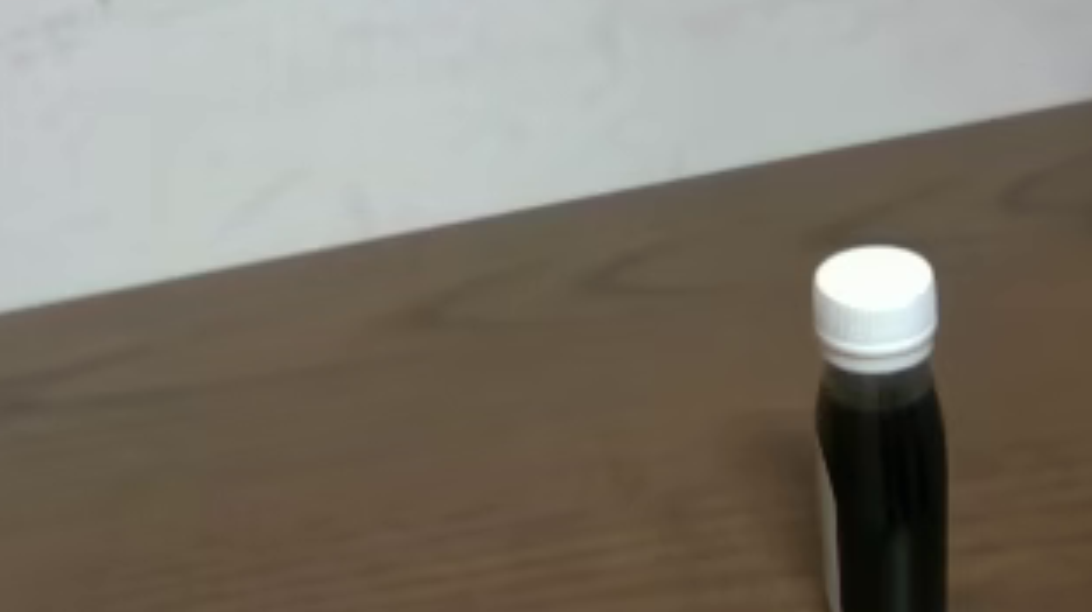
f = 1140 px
Is the width of the white cap seen at (876, 281) above 0.016 meters? Return a boolean.
Answer:
true
The white cap seen at (876, 281) — depth?
Answer:
It's 0.276 meters away.
